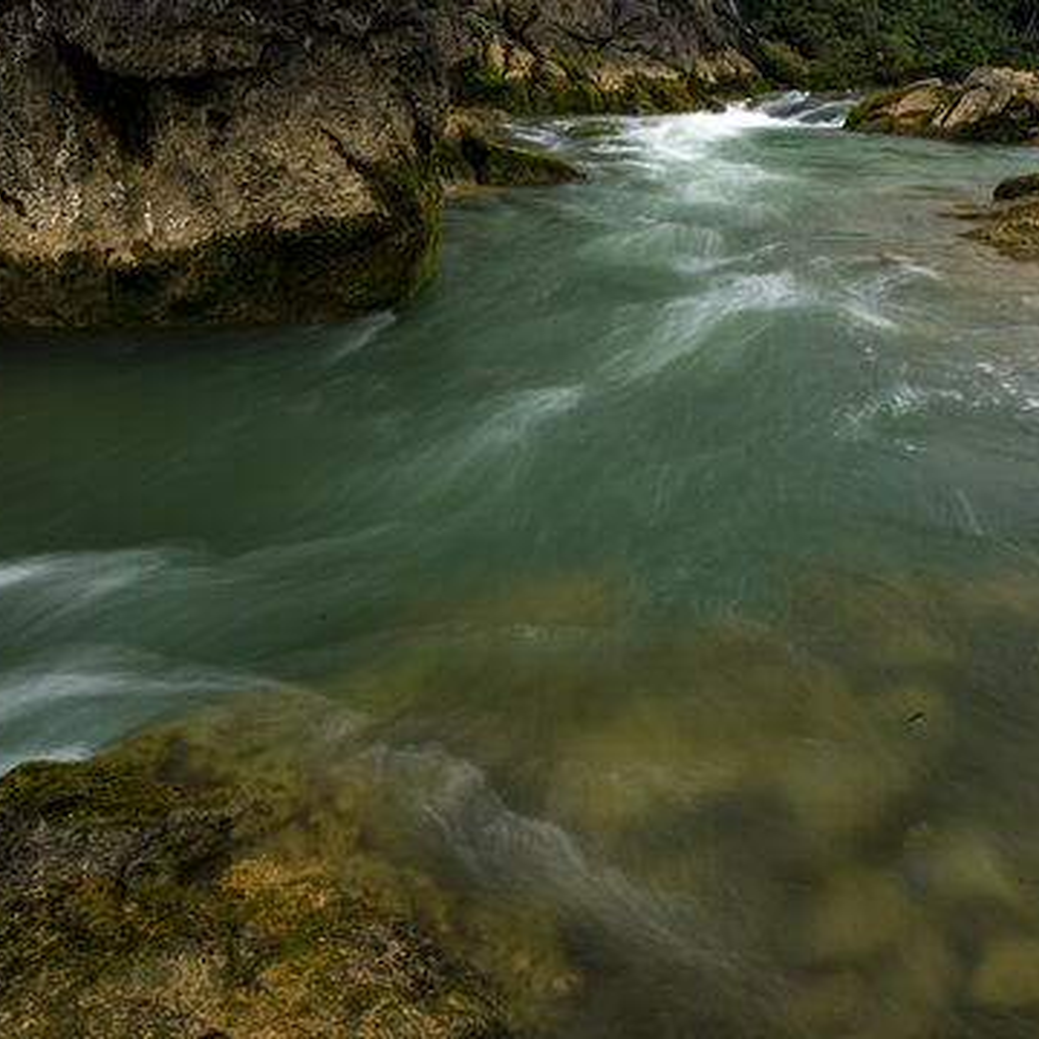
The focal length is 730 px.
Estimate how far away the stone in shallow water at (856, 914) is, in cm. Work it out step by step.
Endpoints: (808, 915), (922, 915)
Real span ≈ 33.1 cm
Span in the image = 922 - 808 = 114 px
Depth = focal length * real span / span in the image = 730 * 33.1 / 114 = 212.0 cm
